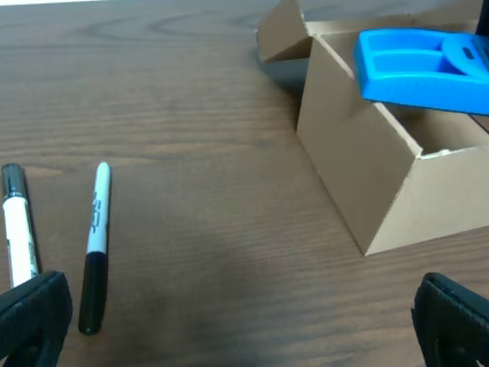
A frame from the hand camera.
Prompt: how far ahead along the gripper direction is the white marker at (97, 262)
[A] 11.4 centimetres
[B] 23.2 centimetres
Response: [A]

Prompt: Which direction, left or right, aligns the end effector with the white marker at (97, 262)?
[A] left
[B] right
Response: [A]

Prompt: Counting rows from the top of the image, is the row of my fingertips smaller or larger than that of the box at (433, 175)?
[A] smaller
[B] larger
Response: [B]

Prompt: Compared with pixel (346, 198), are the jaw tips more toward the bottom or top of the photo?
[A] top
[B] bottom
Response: [B]

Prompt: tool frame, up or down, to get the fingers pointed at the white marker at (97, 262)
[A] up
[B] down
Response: [B]

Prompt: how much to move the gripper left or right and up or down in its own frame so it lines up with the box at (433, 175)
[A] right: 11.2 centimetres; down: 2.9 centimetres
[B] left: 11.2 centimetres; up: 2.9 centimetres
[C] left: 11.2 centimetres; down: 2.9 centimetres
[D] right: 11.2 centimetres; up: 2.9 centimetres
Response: [A]

